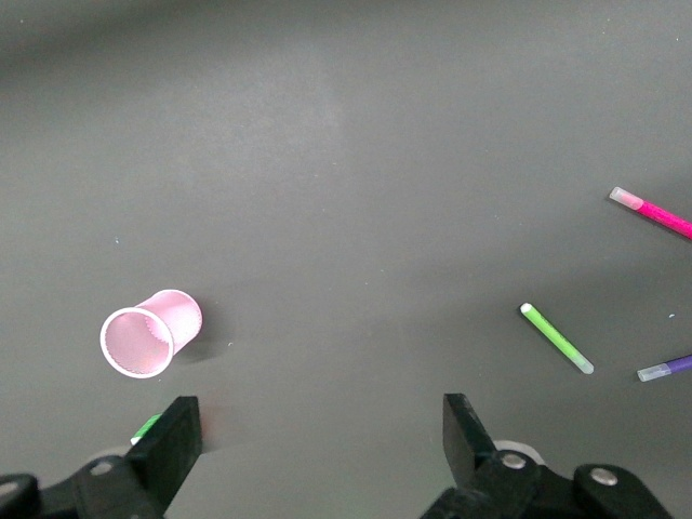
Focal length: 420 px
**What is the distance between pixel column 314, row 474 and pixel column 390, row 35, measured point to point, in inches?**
24.2 in.

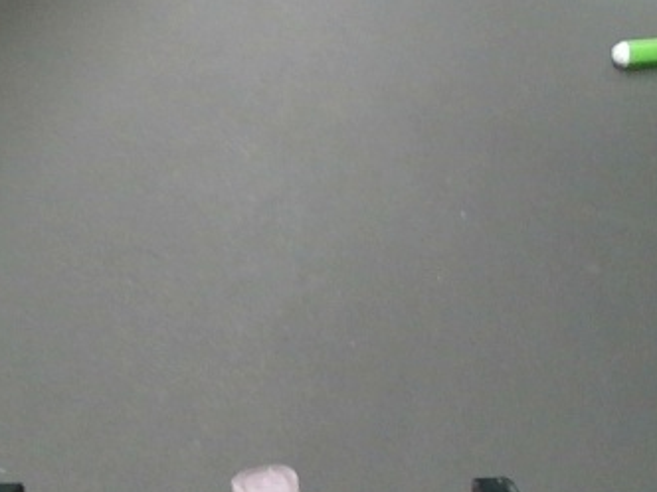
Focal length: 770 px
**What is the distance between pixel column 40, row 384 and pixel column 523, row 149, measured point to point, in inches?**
11.9 in.

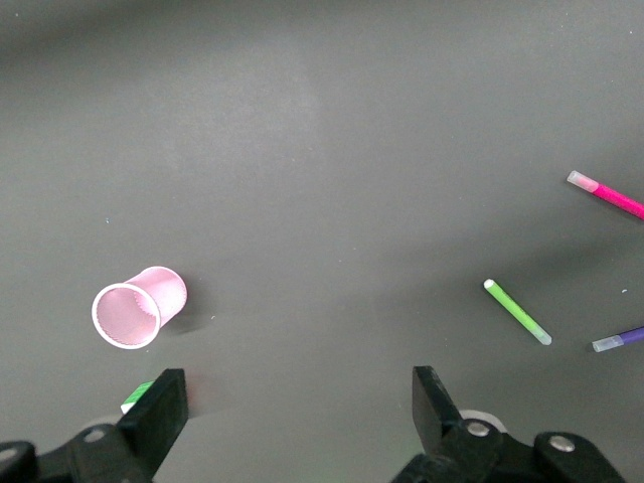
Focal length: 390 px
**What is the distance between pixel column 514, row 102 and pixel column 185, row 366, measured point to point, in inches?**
24.1 in.

